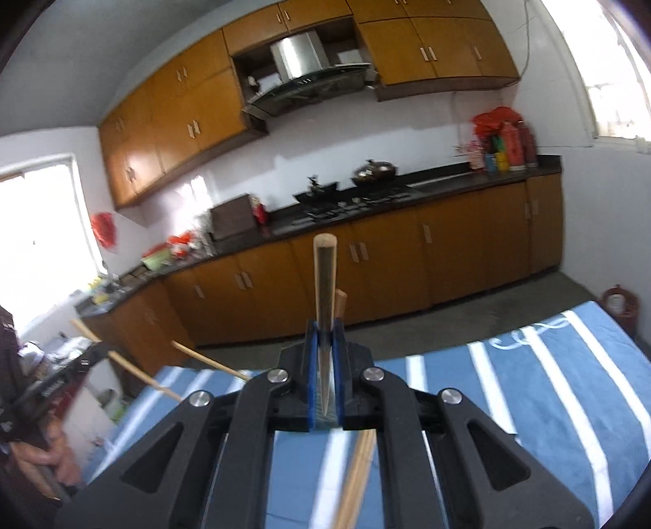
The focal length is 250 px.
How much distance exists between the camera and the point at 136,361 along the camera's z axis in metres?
1.27

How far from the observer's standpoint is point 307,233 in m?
1.44

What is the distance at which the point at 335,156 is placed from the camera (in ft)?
5.88

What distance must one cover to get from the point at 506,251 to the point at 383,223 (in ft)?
2.81

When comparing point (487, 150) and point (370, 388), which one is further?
point (487, 150)

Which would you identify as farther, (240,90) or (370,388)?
(240,90)

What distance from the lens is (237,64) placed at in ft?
4.37

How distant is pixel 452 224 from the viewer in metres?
1.32

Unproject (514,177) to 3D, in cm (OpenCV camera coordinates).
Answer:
(116.1, -53.4, 116.0)

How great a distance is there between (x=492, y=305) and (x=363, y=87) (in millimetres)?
1782

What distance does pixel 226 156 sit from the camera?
1877mm

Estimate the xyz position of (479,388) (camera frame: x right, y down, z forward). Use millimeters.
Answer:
(265, 213, 336)

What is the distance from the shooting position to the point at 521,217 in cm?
122.5

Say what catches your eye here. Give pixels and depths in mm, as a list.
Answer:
- chopsticks (358, 469): 271 mm

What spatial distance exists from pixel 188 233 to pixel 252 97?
1331 mm

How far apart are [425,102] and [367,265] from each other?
136.3cm

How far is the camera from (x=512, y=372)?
1.081 feet

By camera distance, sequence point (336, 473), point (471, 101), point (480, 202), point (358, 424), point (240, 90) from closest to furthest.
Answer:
point (358, 424), point (336, 473), point (480, 202), point (240, 90), point (471, 101)
